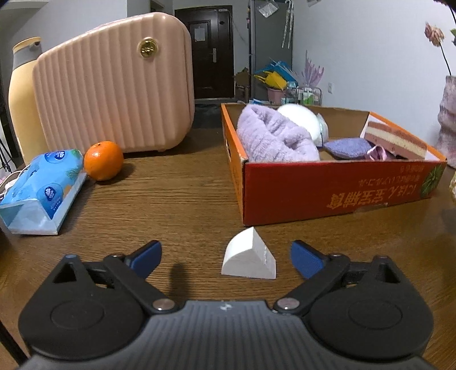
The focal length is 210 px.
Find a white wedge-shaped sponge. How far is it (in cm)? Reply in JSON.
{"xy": [249, 260], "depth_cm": 14.6}
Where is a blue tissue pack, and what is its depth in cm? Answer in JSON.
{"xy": [43, 188], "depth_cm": 17.7}
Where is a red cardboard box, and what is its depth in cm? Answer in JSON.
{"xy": [328, 188], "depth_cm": 18.4}
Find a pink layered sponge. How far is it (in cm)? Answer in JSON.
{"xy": [396, 139], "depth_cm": 20.2}
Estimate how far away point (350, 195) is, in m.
0.194
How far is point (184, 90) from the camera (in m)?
0.307
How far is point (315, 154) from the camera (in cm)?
17.9
